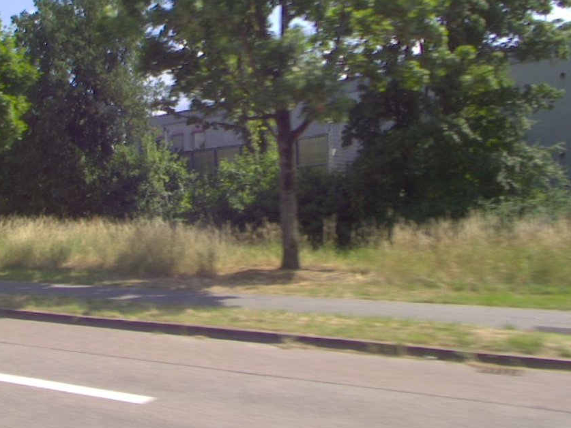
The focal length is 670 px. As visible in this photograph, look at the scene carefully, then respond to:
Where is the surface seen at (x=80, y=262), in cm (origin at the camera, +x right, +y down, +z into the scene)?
(-557, 127, 1754)

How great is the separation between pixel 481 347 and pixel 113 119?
34.7 m

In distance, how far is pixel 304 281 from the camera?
14.4 metres

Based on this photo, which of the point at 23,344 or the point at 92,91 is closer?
the point at 23,344

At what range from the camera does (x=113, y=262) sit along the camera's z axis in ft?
57.6

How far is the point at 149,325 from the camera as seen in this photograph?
973 centimetres

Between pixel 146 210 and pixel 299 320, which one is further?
pixel 146 210

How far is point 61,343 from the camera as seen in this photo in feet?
28.0

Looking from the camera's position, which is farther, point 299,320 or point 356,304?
point 356,304

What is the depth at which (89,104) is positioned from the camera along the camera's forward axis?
41.8m

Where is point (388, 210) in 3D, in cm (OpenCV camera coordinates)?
(351, -12, 2465)

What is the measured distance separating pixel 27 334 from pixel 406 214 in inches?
679

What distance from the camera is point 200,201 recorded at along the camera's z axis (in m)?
30.8

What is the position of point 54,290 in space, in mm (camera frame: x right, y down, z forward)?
(-4883, 1561, 13559)

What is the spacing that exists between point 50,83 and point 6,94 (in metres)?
22.1

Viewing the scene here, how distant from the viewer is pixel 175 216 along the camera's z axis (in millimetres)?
31169

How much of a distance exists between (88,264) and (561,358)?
1221cm

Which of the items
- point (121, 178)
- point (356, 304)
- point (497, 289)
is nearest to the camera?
point (356, 304)

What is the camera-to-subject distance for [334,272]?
609 inches

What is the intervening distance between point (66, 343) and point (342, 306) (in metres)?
4.81

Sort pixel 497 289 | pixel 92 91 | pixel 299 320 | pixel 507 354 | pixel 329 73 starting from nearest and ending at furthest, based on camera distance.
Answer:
pixel 507 354 < pixel 299 320 < pixel 497 289 < pixel 329 73 < pixel 92 91

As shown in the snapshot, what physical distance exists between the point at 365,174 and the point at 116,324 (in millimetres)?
16770

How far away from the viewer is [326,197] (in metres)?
26.5
